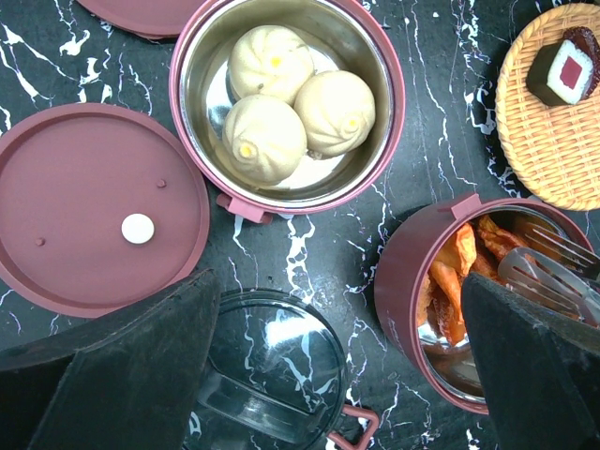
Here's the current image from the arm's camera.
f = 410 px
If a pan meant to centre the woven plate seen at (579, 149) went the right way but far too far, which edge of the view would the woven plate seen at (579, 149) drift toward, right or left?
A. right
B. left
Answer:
B
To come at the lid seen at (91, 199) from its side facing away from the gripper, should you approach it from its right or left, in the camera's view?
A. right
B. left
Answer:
B
